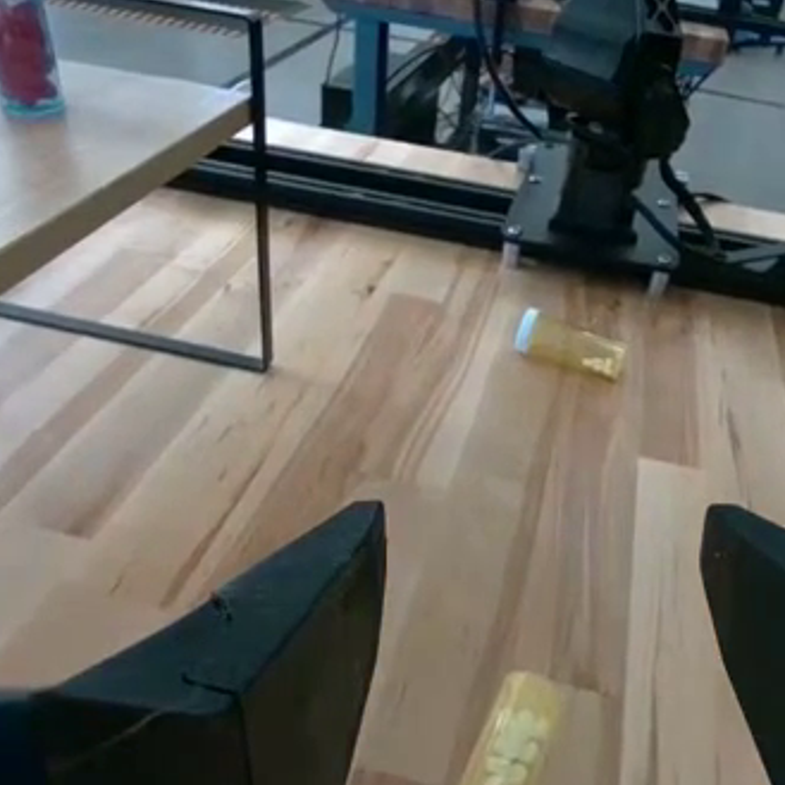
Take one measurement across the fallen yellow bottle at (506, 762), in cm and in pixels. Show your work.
Physical size ≈ 2.2 cm
Endpoints: (475, 747), (535, 776)
Size in pixels = √((535 - 475)² + (776 - 747)²) = 67 px
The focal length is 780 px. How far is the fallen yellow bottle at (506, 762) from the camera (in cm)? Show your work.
Distance from the camera = focal length × physical size / size in pixels = 780 × 2.2 / 67 = 25.6 cm
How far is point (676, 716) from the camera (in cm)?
28.1
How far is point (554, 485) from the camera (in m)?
0.37
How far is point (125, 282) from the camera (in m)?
0.47
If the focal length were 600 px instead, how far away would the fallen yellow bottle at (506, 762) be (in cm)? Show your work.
Distance from the camera = focal length × physical size / size in pixels = 600 × 2.2 / 67 = 19.7 cm
